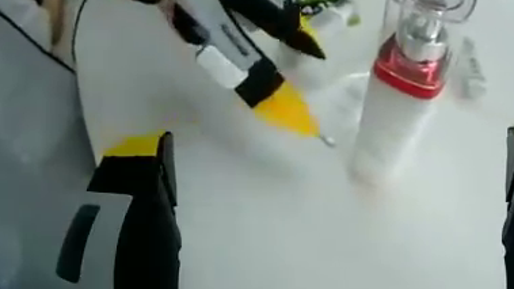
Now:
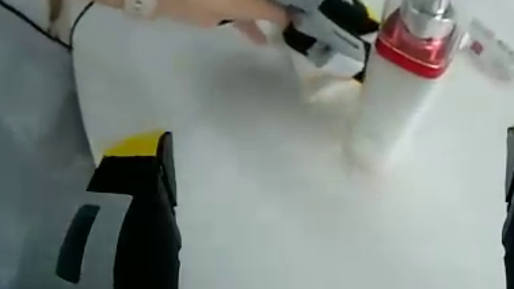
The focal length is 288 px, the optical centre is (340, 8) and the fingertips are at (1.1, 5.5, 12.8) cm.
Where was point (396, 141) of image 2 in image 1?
[396, 158]
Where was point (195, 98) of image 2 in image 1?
[197, 112]
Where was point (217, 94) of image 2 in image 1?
[218, 109]
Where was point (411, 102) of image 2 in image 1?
[409, 122]
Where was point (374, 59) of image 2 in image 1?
[373, 81]
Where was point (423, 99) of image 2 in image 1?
[421, 119]
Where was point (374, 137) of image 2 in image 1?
[375, 154]
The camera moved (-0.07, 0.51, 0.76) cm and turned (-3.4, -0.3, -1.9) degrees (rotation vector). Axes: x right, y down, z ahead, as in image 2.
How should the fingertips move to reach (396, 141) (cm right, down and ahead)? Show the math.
Same point in image 1: (396, 158)
Lens distortion: too large to triangulate
Depth ≈ 16.8 cm
Right of the camera ≈ 3.6 cm
Down from the camera ≈ 8.6 cm
Offset = (right, down, depth) - fingertips = (3.6, 8.6, 16.8) - (1.1, 5.5, 12.8) = (2.5, 3.1, 4.0) cm
Between the fingers? no
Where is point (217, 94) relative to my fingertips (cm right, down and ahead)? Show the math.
Same point in image 1: (218, 109)
Lens distortion: too large to triangulate
Depth ≈ 23.9 cm
Right of the camera ≈ -11.3 cm
Down from the camera ≈ 7.9 cm
Offset = (right, down, depth) - fingertips = (-11.3, 7.9, 23.9) - (1.1, 5.5, 12.8) = (-12.4, 2.4, 11.1) cm
Between the fingers? no
